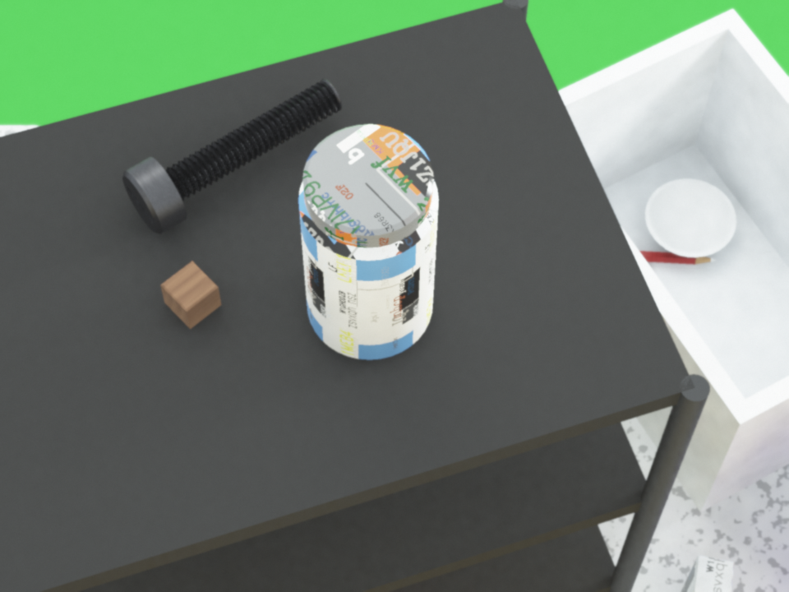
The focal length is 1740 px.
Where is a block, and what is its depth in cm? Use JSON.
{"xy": [191, 294], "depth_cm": 88.6}
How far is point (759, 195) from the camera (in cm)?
144.9
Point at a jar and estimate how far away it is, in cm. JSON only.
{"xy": [368, 240], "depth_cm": 78.4}
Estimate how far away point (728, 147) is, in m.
1.461
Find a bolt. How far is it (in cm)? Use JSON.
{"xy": [223, 156], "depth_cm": 92.1}
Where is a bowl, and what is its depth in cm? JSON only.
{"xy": [690, 218], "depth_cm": 147.1}
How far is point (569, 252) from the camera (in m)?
0.923
